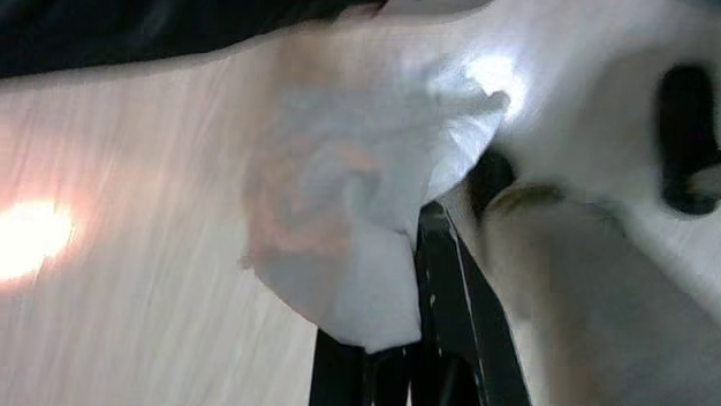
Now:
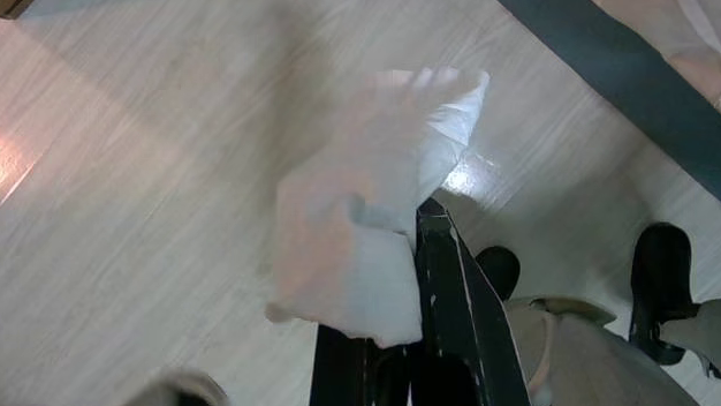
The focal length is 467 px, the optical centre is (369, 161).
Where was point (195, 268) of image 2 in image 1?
[226, 270]
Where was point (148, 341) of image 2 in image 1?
[214, 347]
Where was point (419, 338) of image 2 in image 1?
on the gripper
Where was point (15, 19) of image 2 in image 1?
out of view
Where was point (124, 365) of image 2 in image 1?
[203, 373]
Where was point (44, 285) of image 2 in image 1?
[106, 329]
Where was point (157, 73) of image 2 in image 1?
[114, 104]
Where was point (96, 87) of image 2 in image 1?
[67, 139]
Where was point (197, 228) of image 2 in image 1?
[213, 234]
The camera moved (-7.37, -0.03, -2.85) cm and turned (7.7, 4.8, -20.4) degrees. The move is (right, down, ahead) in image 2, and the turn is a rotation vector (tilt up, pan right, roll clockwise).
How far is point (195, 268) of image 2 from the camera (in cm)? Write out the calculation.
Same point in image 1: (226, 270)
Lens distortion: small
With the camera's turn undone = (226, 270) rotated by (-7.7, -4.8, 20.4) degrees = (134, 273)
Disparity in x = 134 - 195 = -61 px
Pixels from centre = 134 - 369 = -235 px
Depth = (focal length * move right - pixels from centre * move ahead) / disparity = (467 * (-7.37) - (-235) * (-2.85)) / (-61) = (-3441.79 - 669.75) / (-61) = -4111.54 / (-61) = 67.4 cm
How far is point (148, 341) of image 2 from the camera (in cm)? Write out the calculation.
Same point in image 1: (214, 347)
Lens distortion: small
With the camera's turn undone = (214, 347) rotated by (-7.7, -4.8, 20.4) degrees = (86, 350)
Disparity in x = 86 - 148 = -62 px
Pixels from centre = 86 - 369 = -283 px
Depth = (focal length * move right - pixels from centre * move ahead) / disparity = (467 * (-7.37) - (-283) * (-2.85)) / (-62) = (-3441.79 - 806.55) / (-62) = -4248.34 / (-62) = 68.5 cm
